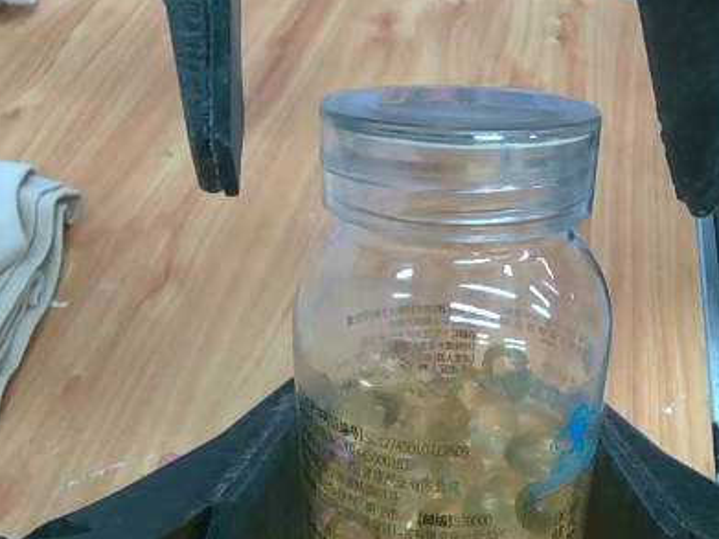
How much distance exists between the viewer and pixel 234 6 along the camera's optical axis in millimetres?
88

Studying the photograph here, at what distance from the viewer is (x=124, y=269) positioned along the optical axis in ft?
1.105

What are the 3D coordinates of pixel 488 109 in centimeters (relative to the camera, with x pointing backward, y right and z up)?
(-9.8, 1.8, 2.2)

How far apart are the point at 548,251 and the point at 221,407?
0.218 meters

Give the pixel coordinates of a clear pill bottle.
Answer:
(451, 420)

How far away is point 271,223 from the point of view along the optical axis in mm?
359

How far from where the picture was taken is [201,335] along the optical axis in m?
0.313

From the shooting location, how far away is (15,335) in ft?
0.983

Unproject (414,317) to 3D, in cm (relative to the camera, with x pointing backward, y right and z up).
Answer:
(-9.4, 0.7, -0.6)

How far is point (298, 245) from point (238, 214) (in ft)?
0.118

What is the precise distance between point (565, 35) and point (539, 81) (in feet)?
0.208

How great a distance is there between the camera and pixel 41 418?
0.937 feet

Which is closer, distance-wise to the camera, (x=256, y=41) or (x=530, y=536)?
(x=530, y=536)

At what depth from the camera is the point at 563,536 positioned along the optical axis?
10.6 cm

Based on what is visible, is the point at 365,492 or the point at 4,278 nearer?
the point at 365,492

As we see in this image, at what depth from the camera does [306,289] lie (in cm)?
10.7

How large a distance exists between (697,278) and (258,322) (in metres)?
0.214

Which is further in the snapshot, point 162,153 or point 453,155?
point 162,153
